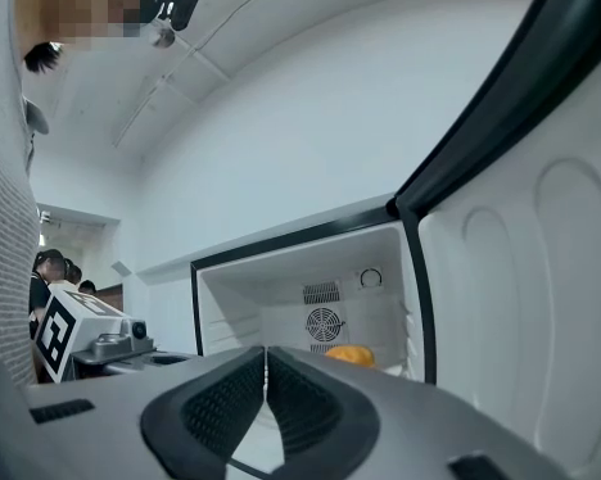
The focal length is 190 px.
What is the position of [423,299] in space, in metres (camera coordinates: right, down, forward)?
(0.112, 0.051, 0.161)

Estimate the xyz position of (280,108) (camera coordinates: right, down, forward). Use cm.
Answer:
(-10.5, -89.0, 118.8)

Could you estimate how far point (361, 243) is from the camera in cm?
27.0

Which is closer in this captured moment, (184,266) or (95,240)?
(184,266)

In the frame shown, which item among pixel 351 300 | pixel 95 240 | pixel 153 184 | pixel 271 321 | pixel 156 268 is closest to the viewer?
pixel 351 300

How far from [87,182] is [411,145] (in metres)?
3.093

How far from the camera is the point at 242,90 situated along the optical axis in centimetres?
140.3

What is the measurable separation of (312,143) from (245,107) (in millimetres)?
748

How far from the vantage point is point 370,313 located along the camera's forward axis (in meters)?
0.411

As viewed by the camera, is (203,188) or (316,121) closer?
(316,121)

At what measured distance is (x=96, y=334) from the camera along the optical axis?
101 millimetres

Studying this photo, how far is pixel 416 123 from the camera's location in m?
0.845

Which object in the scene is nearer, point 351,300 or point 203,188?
point 351,300

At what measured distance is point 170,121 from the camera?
1794 millimetres

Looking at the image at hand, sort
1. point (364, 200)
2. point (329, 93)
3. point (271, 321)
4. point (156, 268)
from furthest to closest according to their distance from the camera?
point (156, 268) → point (329, 93) → point (364, 200) → point (271, 321)

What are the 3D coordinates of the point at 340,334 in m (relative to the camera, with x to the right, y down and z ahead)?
(0.100, 0.217, 0.426)

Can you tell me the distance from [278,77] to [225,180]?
900 mm

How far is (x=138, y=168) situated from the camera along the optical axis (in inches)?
82.23

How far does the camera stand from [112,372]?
0.272 feet

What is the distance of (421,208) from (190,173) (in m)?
1.793

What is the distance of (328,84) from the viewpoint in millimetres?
1073

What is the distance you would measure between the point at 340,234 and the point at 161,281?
201.0cm

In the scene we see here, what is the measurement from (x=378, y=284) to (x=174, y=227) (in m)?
1.670
